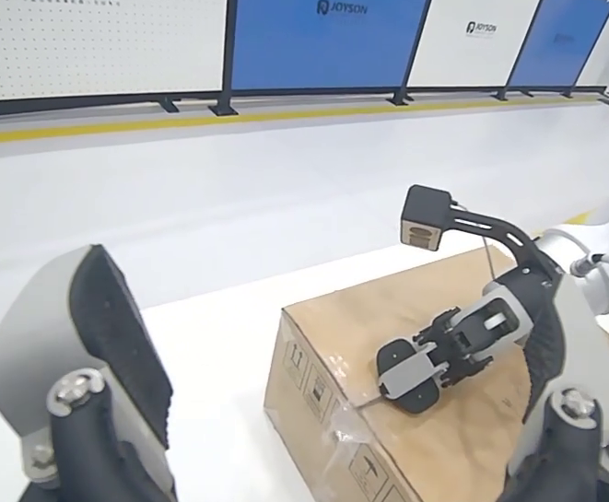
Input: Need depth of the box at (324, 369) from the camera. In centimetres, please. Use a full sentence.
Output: The z-distance from the camera to the box at (324, 369) is 35.0 cm.
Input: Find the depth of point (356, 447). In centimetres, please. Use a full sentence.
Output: Point (356, 447) lies at roughly 33.1 cm from the camera.
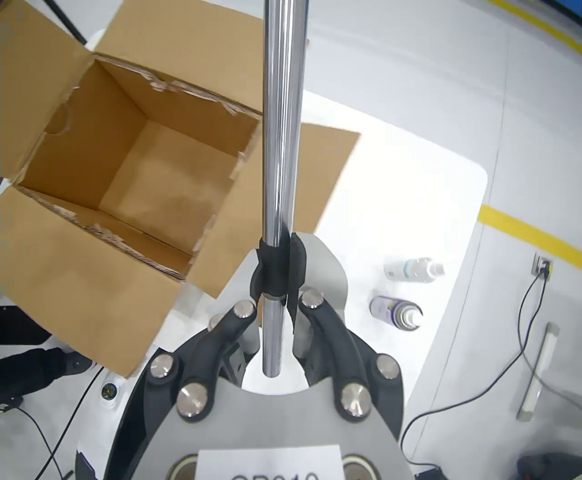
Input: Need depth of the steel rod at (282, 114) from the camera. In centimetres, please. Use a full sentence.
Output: The z-distance from the camera to the steel rod at (282, 114) is 8.6 cm.
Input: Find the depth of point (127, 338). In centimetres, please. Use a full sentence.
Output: Point (127, 338) lies at roughly 24.5 cm from the camera.
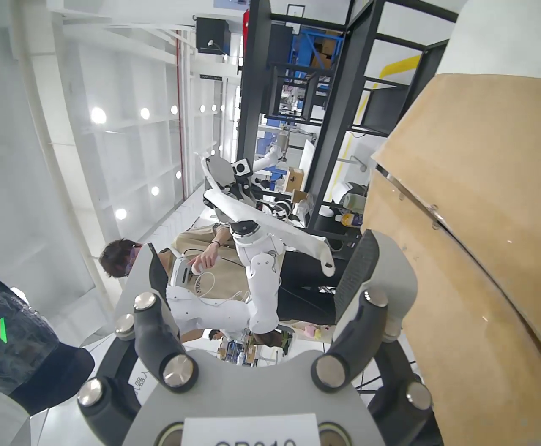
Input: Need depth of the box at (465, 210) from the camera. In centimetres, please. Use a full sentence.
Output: The z-distance from the camera to the box at (465, 210) is 14.8 cm.
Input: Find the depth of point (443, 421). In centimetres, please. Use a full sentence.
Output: Point (443, 421) lies at roughly 14.4 cm from the camera.
